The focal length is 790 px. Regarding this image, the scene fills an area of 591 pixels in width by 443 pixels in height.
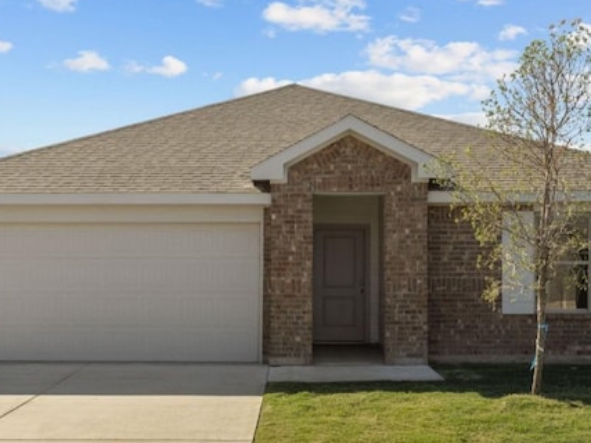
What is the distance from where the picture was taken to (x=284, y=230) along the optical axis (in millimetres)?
11876

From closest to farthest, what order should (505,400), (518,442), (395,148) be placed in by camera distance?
(518,442) → (505,400) → (395,148)

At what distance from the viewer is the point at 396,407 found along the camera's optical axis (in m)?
8.93

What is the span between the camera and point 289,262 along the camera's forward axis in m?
11.9

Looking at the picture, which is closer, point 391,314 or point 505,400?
point 505,400

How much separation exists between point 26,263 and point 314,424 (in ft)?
21.7

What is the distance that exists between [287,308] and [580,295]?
485 cm

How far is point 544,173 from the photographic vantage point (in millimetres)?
9377

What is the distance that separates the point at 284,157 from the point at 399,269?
7.94ft

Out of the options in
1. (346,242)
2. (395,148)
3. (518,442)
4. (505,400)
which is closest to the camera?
(518,442)

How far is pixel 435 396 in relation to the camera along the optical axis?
9.50 m

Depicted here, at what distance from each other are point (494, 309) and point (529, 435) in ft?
15.9

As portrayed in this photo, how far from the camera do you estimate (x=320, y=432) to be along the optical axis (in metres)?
7.86

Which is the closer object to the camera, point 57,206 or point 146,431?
point 146,431

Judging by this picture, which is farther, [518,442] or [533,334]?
[533,334]

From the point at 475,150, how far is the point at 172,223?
17.9ft

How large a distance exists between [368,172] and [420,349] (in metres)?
2.79

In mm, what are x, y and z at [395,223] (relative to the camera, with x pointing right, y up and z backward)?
(1503, -31, -11867)

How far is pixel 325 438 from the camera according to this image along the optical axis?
25.1 feet

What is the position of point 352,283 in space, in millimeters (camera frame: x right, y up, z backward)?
(1082, -1173, -14998)

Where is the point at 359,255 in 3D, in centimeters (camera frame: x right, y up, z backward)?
(121, -65, -1499)

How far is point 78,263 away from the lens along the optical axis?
501 inches

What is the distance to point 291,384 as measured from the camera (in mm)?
10445
